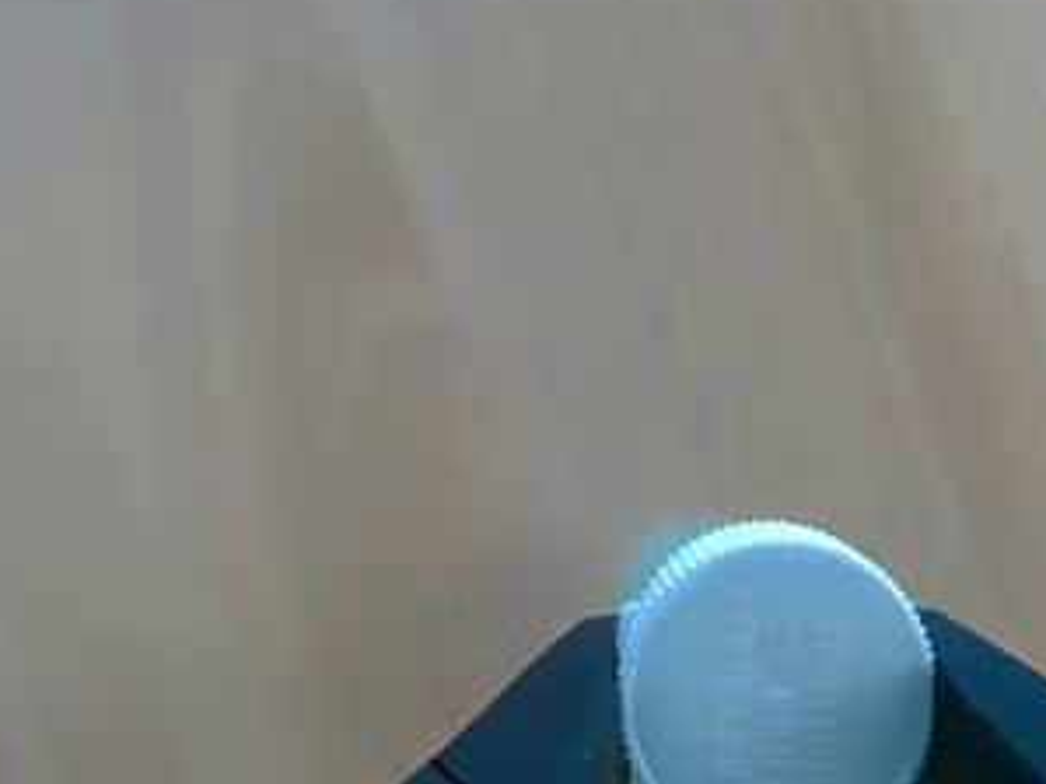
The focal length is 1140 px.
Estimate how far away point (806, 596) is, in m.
0.093
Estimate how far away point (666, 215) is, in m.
0.164
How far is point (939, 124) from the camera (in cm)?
17.3
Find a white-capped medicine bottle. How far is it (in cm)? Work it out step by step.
Location: (778, 694)
Edges: (620, 691), (932, 691)
Apparent size = 932 - 620 = 312 px
Actual size: about 2.5 cm
Depth = focal length * actual size / apparent size = 1140 * 2.5 / 312 = 9.1 cm
